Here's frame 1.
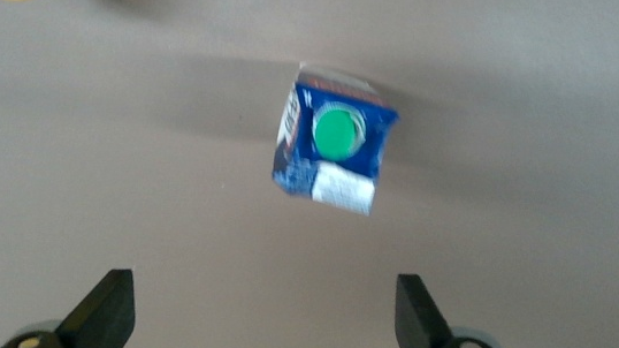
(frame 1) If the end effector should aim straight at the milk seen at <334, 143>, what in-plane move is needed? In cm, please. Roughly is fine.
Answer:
In the wrist camera view, aligning the jaws with the milk seen at <334, 143> takes a move of 4 cm to the right and 4 cm up.
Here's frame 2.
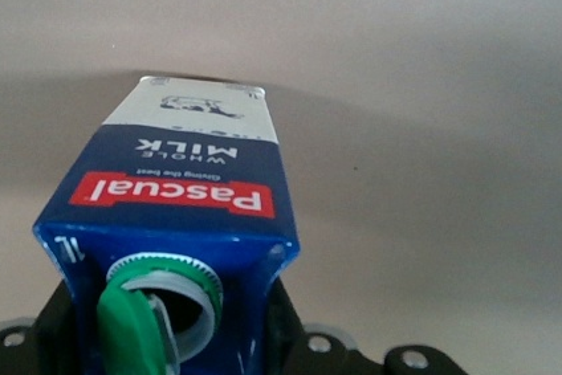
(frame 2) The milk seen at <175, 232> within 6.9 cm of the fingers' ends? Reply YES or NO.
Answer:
YES
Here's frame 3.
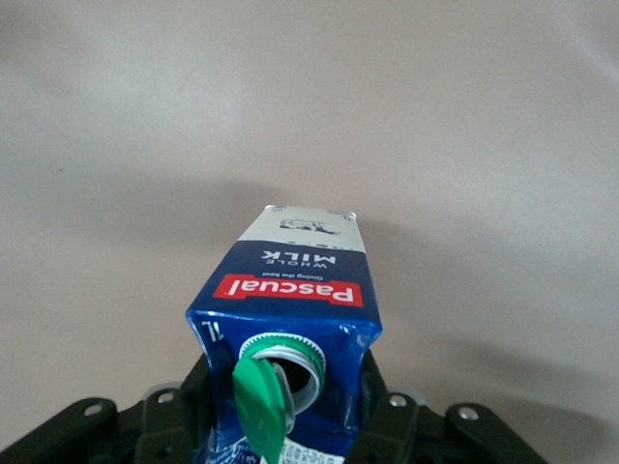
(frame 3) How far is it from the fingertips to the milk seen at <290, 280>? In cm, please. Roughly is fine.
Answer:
The distance separating the milk seen at <290, 280> from the fingertips is 5 cm.
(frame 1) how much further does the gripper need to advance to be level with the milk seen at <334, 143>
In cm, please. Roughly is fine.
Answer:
The fingertips would draw level with the milk seen at <334, 143> after a forward move of 12 cm.
